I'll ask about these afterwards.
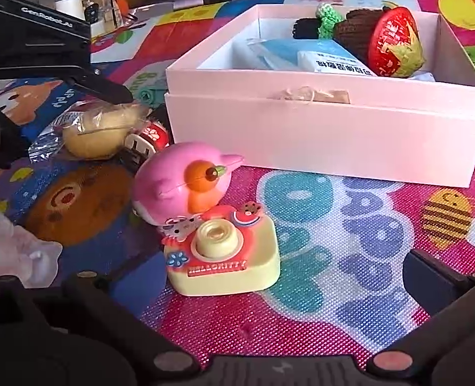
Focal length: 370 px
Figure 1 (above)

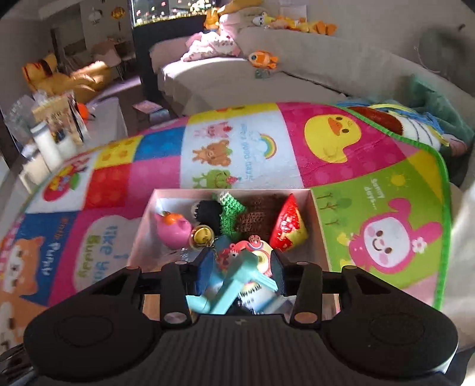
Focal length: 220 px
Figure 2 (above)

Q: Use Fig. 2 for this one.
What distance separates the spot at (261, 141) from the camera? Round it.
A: 39 centimetres
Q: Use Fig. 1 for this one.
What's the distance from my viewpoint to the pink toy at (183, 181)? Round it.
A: 17 centimetres
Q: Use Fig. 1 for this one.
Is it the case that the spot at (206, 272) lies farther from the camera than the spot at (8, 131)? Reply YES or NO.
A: NO
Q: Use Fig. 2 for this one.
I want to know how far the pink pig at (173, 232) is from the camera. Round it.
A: 22 centimetres
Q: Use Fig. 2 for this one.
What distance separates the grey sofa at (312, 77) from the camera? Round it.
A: 100 centimetres
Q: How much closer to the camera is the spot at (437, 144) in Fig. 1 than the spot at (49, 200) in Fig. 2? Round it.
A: 15 centimetres
